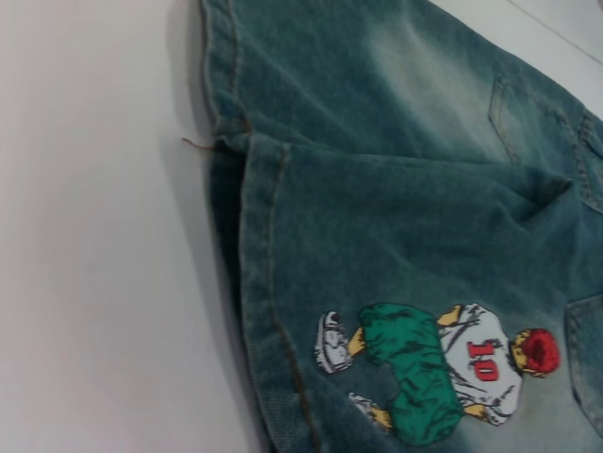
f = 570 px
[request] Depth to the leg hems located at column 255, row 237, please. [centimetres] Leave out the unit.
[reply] 21.4
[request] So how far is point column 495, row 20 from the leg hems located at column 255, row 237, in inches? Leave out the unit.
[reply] 16.7
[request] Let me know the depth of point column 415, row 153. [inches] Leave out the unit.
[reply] 13.1
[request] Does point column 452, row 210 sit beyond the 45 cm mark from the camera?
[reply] no
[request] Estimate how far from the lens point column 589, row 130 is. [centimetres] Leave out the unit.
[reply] 53.3
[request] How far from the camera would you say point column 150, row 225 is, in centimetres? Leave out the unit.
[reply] 19.9
